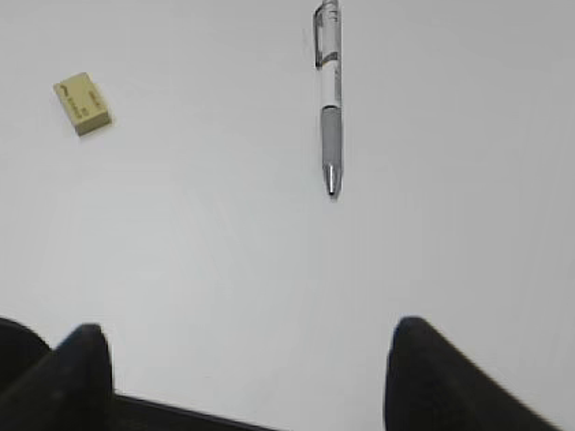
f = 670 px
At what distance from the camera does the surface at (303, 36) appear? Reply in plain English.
The camera sees the surface at (303, 36) at a depth of 16.6 inches.
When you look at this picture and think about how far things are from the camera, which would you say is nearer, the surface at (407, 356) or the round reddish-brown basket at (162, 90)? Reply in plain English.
I don't see the round reddish-brown basket anywhere in the frame.
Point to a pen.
(329, 94)
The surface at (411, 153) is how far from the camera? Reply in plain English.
The range from the camera to the surface at (411, 153) is 15.1 inches.
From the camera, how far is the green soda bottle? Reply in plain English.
I can't answer that: there isn't a green soda bottle in the photo.
